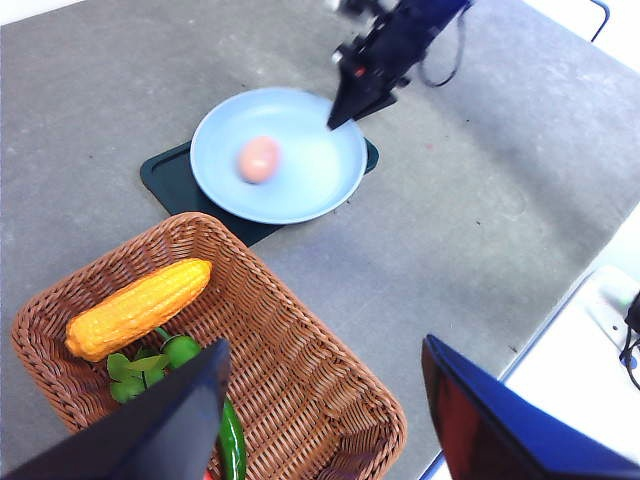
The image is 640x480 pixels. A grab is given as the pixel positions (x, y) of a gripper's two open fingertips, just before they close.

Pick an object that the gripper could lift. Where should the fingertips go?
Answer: [[231, 169], [287, 149]]

